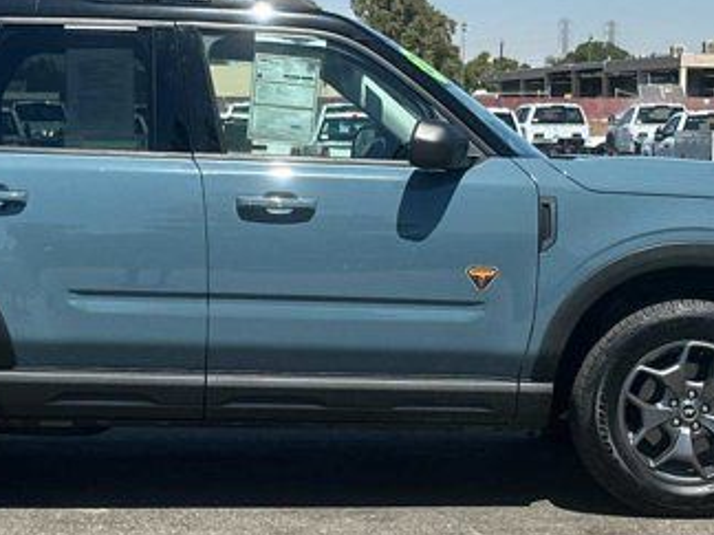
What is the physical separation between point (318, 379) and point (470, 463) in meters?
1.51

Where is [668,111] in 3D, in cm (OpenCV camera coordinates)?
(897, -452, 4279)

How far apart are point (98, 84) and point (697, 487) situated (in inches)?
111

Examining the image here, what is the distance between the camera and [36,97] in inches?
221

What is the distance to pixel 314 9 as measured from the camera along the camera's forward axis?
19.0 ft

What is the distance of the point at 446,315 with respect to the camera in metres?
5.61

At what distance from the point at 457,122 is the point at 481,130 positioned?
0.10 m

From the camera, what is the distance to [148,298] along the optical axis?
5.51 metres

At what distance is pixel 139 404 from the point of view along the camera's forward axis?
557 cm

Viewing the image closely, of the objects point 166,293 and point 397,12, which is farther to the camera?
point 397,12

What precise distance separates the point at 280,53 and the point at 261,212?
67 centimetres

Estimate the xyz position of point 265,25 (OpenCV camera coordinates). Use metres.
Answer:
(-0.36, -0.95, 5.71)

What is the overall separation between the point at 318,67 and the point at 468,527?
74.3 inches

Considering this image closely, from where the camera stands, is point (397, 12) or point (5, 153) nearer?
point (5, 153)

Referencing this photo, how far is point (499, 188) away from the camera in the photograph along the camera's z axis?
5645 millimetres

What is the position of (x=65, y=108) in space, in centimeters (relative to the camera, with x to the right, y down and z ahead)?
(-113, -62, 561)

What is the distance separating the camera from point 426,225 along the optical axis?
557 cm

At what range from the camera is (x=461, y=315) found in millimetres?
5624

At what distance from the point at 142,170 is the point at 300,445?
2116mm

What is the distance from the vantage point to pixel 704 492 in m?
5.81
